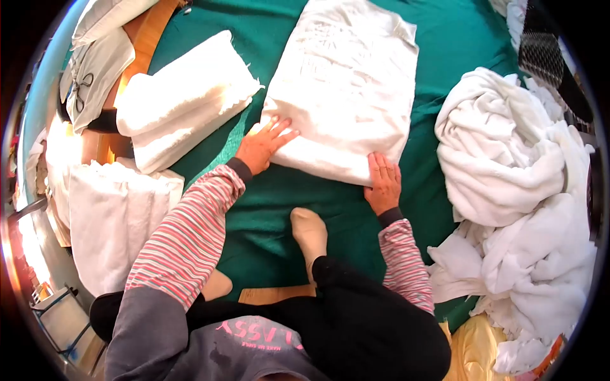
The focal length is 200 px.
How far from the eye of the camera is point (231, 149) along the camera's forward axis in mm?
445

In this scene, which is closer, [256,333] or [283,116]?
[256,333]

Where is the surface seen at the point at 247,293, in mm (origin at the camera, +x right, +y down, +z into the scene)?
(-181, 300, 526)

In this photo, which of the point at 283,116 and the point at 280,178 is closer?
the point at 283,116

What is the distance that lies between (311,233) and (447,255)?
47.1cm

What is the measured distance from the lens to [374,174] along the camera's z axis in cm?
41.6

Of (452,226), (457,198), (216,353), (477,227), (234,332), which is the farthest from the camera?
(452,226)

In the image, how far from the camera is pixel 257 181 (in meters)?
0.46

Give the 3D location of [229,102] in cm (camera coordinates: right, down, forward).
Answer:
(-15.7, -19.1, 34.3)

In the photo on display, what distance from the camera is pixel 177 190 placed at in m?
0.42

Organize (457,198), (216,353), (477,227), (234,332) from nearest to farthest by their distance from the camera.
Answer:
(216,353) < (234,332) < (457,198) < (477,227)

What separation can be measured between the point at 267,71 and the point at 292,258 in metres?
0.49

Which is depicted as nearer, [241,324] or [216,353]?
[216,353]

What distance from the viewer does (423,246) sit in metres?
0.55

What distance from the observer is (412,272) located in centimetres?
34.4

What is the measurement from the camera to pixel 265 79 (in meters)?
0.39

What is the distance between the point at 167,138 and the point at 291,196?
327 millimetres

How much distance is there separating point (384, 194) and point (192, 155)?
0.48 meters

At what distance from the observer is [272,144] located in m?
0.39

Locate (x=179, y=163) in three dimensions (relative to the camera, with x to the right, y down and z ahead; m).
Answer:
(-0.336, -0.086, 0.435)

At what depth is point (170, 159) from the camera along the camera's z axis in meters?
0.39

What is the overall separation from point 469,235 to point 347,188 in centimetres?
47.1

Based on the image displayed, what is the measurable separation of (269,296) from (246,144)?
1.377 feet
